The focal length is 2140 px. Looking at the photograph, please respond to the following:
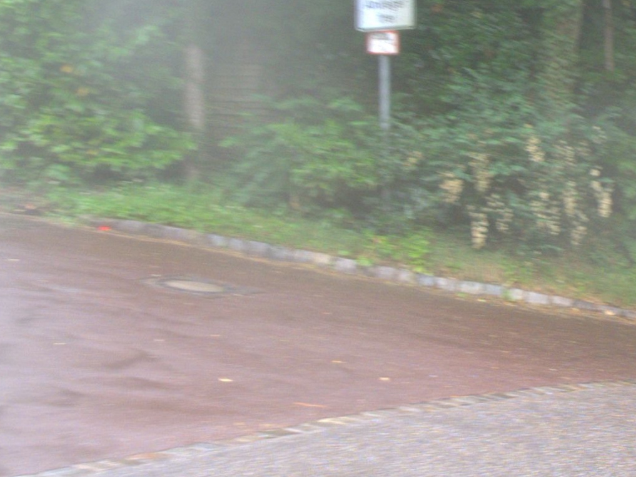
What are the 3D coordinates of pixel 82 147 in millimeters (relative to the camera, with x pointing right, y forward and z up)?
(-2105, 19269, 803)

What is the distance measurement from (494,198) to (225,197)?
7.66ft

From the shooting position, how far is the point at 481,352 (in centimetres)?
1517

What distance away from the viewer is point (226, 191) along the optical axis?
18962 millimetres

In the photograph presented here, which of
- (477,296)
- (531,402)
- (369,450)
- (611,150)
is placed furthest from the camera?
(611,150)

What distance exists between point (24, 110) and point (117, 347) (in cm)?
670

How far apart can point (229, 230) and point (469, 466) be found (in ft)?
25.1

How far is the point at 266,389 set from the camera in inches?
487

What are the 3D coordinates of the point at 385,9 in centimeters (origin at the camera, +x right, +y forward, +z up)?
(57, 1805, 192)

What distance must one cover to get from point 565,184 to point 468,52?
5.25ft

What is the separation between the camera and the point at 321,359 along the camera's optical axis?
13.6 meters

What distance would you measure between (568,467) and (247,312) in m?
4.83

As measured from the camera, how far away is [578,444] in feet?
37.7

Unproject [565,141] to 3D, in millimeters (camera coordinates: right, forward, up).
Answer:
(2076, 17888, 806)

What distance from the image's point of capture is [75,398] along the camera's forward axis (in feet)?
38.5

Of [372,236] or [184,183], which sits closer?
[372,236]

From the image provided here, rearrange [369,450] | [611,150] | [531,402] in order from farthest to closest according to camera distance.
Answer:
[611,150] > [531,402] > [369,450]

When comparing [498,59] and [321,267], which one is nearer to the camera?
[321,267]

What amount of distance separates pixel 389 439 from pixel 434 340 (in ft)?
12.8

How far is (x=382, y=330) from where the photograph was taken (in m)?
15.3

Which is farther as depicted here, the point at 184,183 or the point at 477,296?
the point at 184,183

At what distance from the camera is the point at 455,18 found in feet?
63.0

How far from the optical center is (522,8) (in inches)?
736
